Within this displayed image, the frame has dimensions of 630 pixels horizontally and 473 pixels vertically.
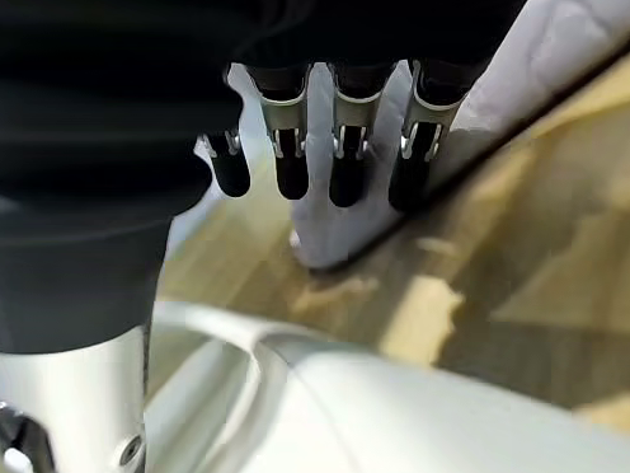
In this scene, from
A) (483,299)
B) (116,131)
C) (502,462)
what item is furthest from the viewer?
(483,299)

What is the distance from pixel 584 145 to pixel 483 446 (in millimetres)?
89

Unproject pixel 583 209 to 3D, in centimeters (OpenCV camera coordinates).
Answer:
(6.7, -0.7, 9.8)

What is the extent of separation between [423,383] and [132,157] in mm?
79

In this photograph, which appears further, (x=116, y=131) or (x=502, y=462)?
(x=502, y=462)

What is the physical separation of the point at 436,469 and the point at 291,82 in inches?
4.30

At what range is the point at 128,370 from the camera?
0.069 meters

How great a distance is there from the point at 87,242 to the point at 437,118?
0.327ft

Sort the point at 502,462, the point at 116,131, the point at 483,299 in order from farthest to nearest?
the point at 483,299 → the point at 502,462 → the point at 116,131

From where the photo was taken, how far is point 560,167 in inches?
4.53

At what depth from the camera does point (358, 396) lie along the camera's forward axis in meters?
0.097

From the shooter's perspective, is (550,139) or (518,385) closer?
(518,385)

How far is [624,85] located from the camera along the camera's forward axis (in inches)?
4.79

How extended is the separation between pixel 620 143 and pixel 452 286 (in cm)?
5.7

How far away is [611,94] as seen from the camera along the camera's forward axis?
123mm

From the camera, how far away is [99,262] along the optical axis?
0.057 metres

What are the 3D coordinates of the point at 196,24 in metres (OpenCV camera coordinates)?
(-0.014, -0.025, 0.050)

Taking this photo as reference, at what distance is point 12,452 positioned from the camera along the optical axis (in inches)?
2.61

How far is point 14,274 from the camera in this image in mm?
55

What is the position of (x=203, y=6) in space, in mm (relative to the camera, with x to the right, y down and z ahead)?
(-13, -27, 49)

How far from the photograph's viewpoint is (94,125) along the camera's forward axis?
4.9cm

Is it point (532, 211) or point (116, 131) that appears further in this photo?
point (532, 211)
